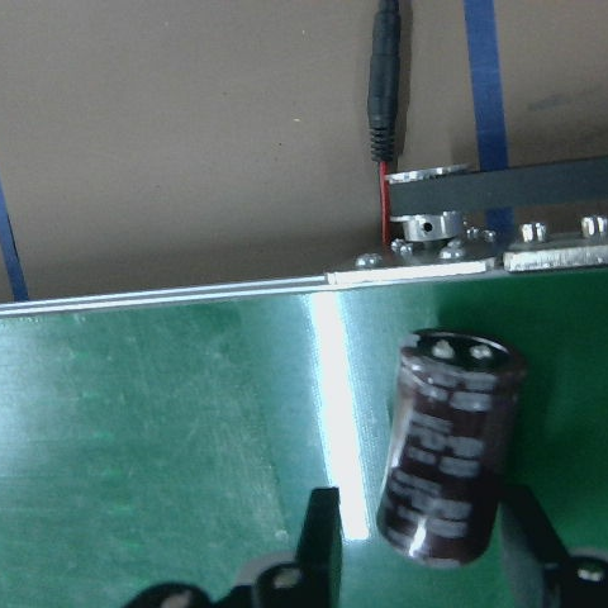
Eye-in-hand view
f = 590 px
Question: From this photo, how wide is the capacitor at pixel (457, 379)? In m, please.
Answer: 0.03 metres wide.

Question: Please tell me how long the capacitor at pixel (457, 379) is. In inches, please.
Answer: Best guess, 2 inches.

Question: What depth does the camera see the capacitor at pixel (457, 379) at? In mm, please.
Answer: I'd say 136 millimetres.

